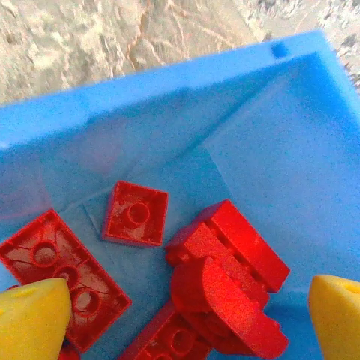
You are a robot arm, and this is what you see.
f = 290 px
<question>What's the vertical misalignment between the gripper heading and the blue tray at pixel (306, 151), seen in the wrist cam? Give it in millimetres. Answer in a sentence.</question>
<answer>Aligning the fingers with the blue tray at pixel (306, 151), as seen in the wrist camera, takes a vertical move of 19 millimeters up.</answer>
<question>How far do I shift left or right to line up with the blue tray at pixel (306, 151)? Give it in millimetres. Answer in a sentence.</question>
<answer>Lining my fingers up with the blue tray at pixel (306, 151) takes a sideways move of 64 millimeters right.</answer>
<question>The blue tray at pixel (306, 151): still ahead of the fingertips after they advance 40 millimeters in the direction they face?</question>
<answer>yes</answer>
